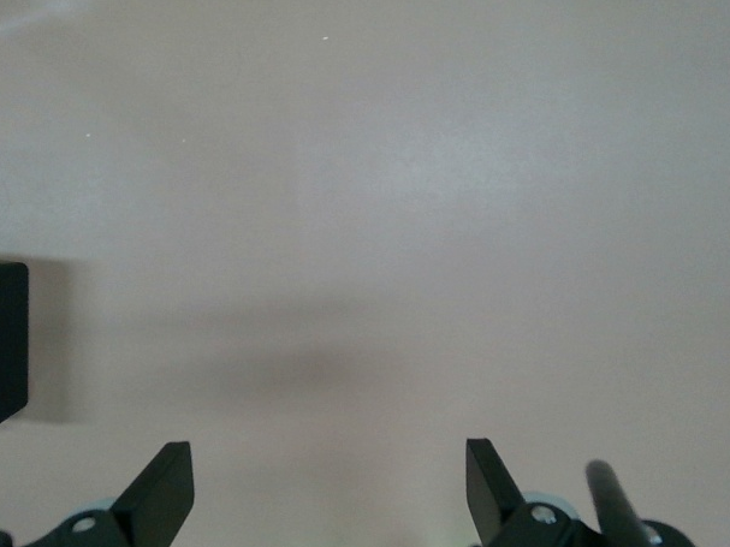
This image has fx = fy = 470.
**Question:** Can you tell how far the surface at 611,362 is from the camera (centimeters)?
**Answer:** around 66.2 centimeters

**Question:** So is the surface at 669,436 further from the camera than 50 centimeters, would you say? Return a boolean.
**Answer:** true

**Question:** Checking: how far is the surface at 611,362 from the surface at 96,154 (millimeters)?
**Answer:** around 793 millimeters

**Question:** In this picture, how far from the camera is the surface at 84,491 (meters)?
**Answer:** around 0.717 meters

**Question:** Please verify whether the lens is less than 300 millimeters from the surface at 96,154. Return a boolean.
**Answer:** false

